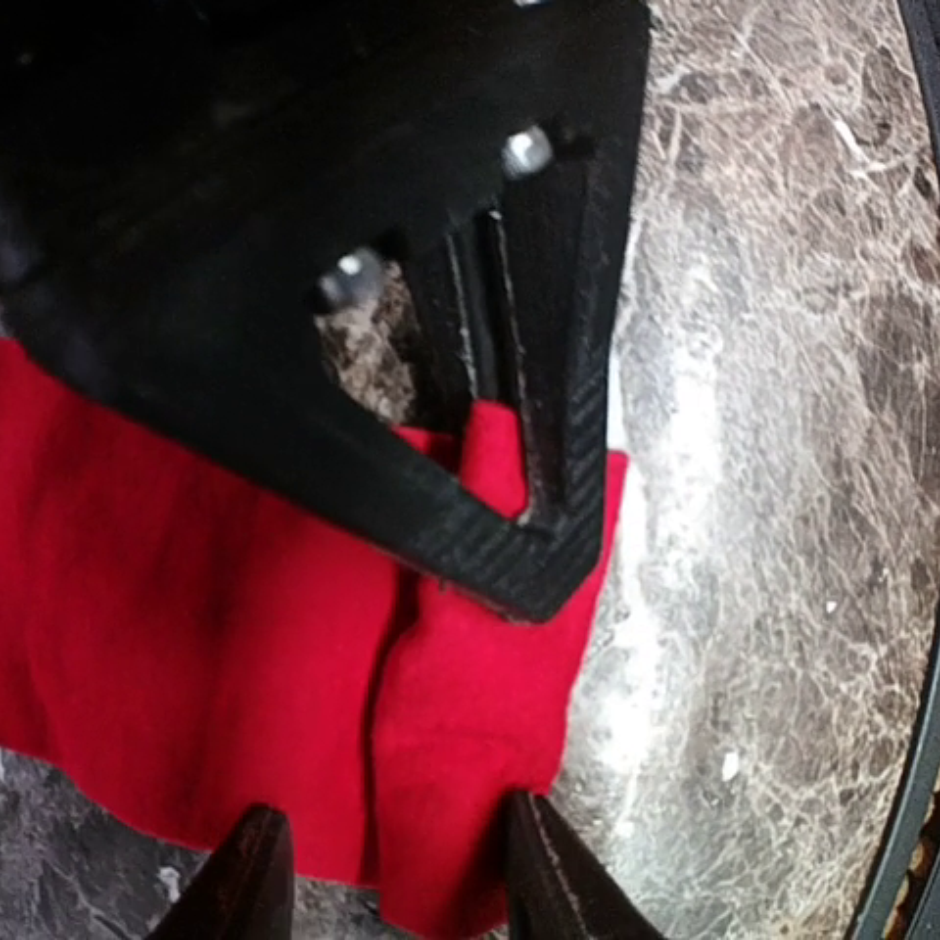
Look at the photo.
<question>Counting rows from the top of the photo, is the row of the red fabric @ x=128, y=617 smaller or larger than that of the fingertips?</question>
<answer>The row number is smaller for the red fabric @ x=128, y=617.</answer>
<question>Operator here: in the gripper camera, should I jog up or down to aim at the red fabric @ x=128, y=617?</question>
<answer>Up, as the camera sees it.</answer>
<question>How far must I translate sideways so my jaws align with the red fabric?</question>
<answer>Close to 4.5cm left.</answer>
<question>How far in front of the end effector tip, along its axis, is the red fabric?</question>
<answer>Roughly 2.5cm.</answer>
